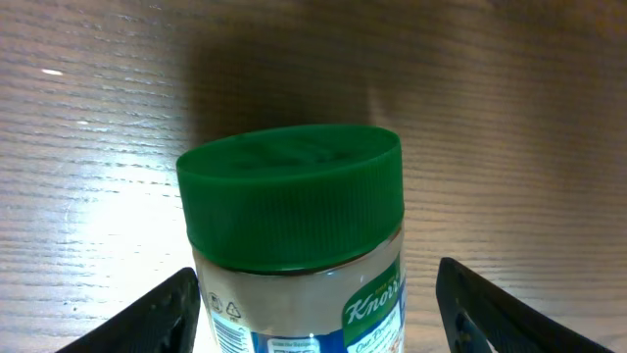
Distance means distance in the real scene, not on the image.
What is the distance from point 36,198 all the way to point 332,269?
0.366 ft

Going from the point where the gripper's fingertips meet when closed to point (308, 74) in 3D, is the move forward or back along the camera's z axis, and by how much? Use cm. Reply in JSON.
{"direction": "forward", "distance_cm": 3.0}

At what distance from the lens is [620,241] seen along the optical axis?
19.7 centimetres

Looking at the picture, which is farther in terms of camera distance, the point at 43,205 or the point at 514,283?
the point at 514,283

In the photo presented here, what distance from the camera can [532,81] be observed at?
0.489ft

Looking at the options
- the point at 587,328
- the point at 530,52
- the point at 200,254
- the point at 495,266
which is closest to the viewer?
the point at 200,254

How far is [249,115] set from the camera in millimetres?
124

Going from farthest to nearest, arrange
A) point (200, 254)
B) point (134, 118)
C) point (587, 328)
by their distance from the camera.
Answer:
point (587, 328), point (134, 118), point (200, 254)

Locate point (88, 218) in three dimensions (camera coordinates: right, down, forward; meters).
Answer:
(-0.085, 0.016, 0.121)

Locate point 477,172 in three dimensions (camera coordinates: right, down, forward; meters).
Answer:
(0.083, -0.002, 0.157)

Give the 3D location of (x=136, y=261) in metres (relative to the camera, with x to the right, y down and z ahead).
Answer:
(-0.072, 0.035, 0.130)

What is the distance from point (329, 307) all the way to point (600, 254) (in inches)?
8.30

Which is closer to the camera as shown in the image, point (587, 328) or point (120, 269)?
point (120, 269)

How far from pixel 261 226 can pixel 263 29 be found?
76 mm

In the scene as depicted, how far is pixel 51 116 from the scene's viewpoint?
0.355 feet

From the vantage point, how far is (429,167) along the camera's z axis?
150 millimetres

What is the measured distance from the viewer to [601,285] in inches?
8.11

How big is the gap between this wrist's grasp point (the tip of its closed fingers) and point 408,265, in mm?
86

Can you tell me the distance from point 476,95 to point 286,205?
115 mm

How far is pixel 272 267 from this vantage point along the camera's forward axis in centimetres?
7.8

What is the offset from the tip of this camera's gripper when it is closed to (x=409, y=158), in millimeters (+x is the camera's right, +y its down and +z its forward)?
(46, -43, 51)

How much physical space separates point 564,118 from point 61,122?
0.222 metres

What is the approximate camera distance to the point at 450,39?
0.134 meters

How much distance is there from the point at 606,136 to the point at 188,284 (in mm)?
217

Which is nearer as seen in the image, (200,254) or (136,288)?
(200,254)

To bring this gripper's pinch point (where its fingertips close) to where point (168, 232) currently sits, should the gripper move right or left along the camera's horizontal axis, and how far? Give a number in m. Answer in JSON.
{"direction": "left", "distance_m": 0.058}

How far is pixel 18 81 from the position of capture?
0.339 feet
